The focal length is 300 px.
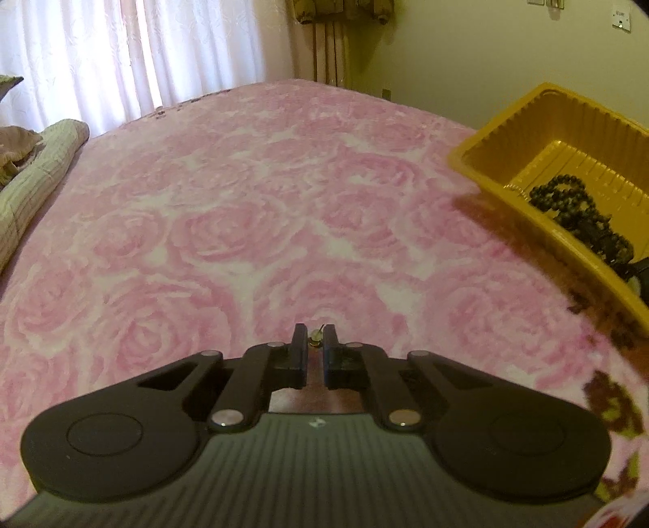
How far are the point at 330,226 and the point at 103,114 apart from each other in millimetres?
1679

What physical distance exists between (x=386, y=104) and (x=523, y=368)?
1.979 ft

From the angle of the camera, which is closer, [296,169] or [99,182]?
[296,169]

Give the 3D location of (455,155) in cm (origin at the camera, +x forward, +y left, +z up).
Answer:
(24.3, -12.6, 9.2)

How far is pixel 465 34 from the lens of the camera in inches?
39.73

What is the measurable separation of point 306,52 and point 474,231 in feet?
5.899

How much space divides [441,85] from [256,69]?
3.399 ft

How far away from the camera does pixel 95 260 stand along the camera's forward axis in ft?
0.834

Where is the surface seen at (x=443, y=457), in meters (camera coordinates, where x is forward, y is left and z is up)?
(0.045, -0.024, -0.038)

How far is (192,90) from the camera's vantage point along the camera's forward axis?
1.377 meters

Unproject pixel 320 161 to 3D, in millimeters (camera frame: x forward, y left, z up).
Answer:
(384, -4, 125)

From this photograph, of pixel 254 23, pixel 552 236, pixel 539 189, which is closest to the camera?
pixel 552 236

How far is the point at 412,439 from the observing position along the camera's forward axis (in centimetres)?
5.2

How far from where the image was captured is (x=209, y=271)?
22.9 cm

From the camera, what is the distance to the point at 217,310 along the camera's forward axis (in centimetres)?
19.6

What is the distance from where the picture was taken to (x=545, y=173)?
248 mm

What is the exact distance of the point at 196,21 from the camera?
114.1cm

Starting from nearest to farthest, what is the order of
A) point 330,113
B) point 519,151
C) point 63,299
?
point 63,299
point 519,151
point 330,113

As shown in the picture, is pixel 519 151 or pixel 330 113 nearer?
pixel 519 151

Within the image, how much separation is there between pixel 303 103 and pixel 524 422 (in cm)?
76.1

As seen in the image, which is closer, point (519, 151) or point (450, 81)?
point (519, 151)

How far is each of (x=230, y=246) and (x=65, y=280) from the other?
0.191 m

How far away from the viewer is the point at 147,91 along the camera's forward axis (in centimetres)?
123.8
